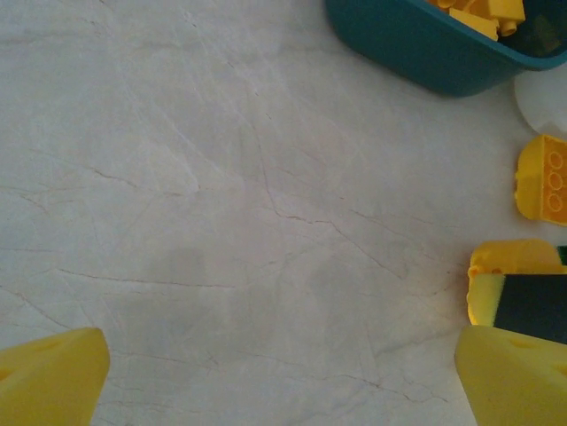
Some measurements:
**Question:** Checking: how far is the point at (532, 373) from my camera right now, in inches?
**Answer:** 2.6 in

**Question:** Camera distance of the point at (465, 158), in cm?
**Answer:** 25.4 cm

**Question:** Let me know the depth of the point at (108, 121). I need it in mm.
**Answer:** 190 mm

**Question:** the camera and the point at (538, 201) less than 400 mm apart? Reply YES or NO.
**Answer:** YES

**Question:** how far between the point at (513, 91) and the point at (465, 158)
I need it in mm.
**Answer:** 80 mm

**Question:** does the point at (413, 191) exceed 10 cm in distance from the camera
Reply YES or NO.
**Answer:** YES

